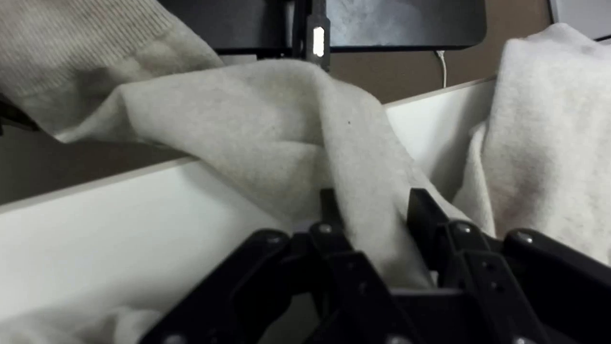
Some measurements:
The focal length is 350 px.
Please identify which of pixel (46, 265) and pixel (464, 113) is nearest the camera.
pixel (46, 265)
Please identify which of the ribbed cuff near (89, 42) and pixel (499, 114) is nearest the camera.
ribbed cuff near (89, 42)
Please identify which of the shirt near (368, 181) and pixel (497, 200) is nearest the camera.
shirt near (368, 181)
